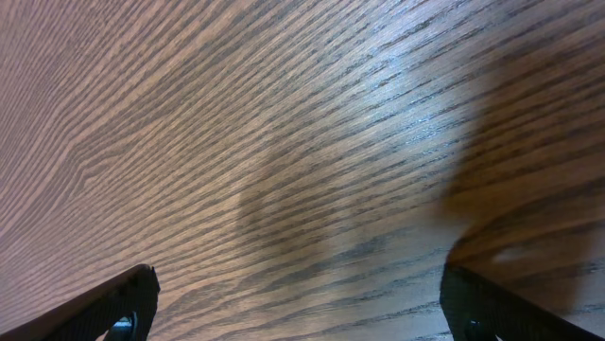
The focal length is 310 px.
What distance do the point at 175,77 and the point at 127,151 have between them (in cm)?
5.4

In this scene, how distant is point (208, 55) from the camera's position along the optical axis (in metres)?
0.12

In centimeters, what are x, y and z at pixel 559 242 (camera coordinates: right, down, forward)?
(7.1, 2.0, 8.3)

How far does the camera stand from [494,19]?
0.08 metres

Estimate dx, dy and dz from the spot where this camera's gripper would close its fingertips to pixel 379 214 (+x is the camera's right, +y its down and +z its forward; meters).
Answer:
(0.027, -0.020, 0.009)

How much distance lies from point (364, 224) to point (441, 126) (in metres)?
0.04

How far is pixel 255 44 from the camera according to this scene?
0.11 metres

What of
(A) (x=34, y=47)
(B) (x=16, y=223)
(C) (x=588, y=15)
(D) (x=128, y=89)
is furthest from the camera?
(B) (x=16, y=223)

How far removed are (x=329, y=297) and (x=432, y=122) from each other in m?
0.08

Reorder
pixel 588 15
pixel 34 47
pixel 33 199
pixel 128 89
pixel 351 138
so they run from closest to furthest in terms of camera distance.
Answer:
pixel 588 15
pixel 351 138
pixel 128 89
pixel 34 47
pixel 33 199

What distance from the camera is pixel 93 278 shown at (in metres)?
0.21

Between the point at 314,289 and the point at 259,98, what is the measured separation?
79 millimetres

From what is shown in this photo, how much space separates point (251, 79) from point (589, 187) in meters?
0.10

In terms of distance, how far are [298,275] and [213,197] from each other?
0.05 metres

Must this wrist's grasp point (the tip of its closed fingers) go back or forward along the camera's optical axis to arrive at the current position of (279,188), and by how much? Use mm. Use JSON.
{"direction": "forward", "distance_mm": 25}

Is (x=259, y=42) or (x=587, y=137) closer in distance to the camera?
(x=587, y=137)

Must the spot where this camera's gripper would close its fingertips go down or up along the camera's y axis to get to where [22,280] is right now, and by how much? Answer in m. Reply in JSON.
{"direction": "down", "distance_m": 0.064}

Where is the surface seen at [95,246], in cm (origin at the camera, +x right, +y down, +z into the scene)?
(-13.3, 5.0, 19.7)

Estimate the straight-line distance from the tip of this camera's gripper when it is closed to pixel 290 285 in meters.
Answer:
0.04

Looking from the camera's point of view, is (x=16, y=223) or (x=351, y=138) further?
(x=16, y=223)

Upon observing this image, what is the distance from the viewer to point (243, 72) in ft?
0.37

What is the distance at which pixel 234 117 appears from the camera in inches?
4.77

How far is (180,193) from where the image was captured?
5.78 inches

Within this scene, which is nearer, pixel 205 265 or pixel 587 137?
pixel 587 137

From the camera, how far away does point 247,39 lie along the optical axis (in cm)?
11.0

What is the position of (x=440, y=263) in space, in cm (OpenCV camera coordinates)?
(4.6, 3.1, 9.9)

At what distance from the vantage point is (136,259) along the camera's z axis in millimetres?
178
